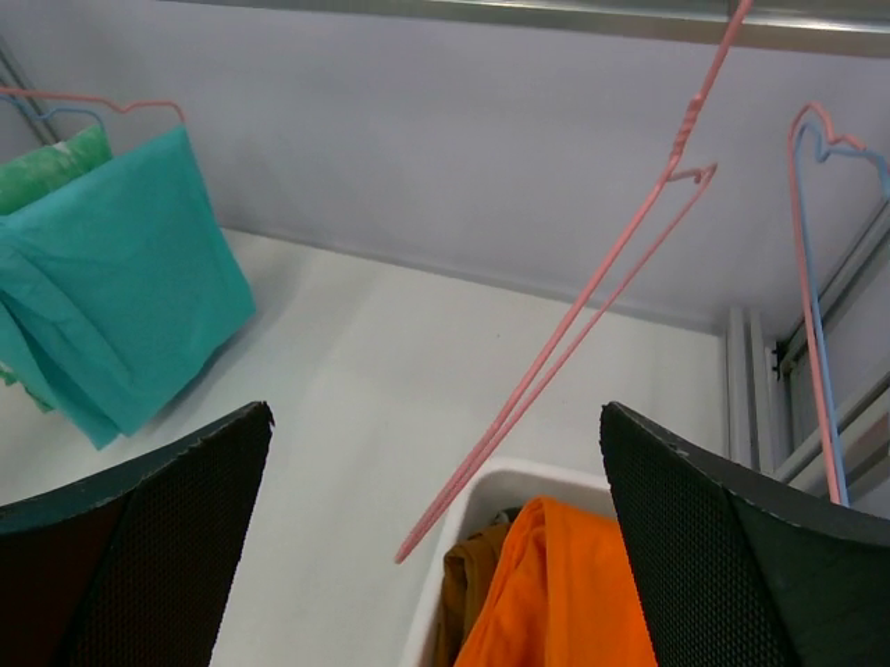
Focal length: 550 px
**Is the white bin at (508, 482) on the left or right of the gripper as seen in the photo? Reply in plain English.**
For the white bin at (508, 482), it's right.

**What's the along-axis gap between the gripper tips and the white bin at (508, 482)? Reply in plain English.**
The white bin at (508, 482) is 4.6 inches ahead.

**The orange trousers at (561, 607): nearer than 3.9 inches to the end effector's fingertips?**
no

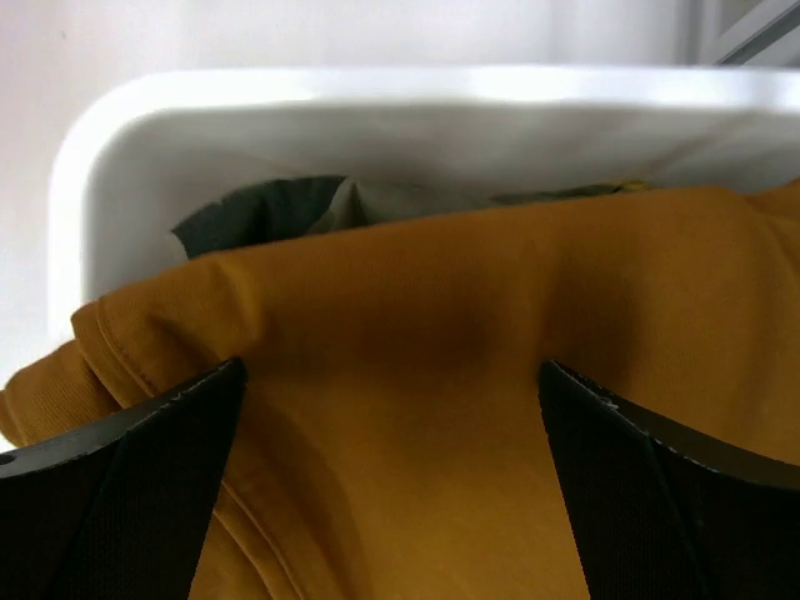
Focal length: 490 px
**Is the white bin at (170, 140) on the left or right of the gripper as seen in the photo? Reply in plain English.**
For the white bin at (170, 140), it's left.

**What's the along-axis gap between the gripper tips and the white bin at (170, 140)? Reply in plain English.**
The white bin at (170, 140) is 2.5 inches ahead.

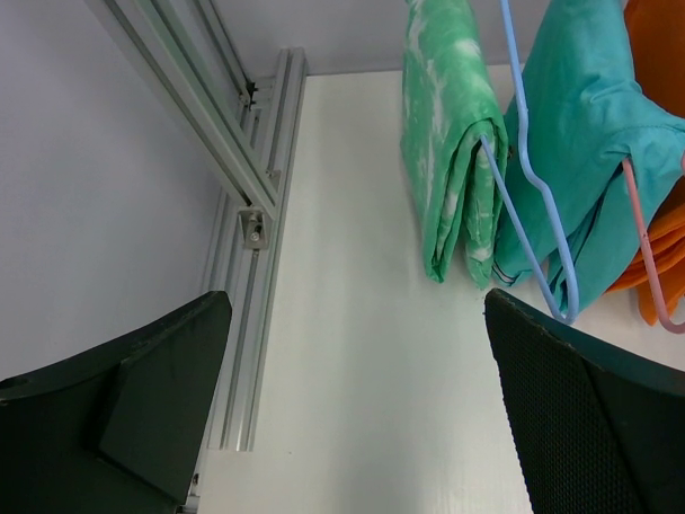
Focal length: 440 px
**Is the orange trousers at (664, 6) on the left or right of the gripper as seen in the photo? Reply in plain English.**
For the orange trousers at (664, 6), it's right.

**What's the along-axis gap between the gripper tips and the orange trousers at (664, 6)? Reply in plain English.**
The orange trousers at (664, 6) is 12.4 inches ahead.

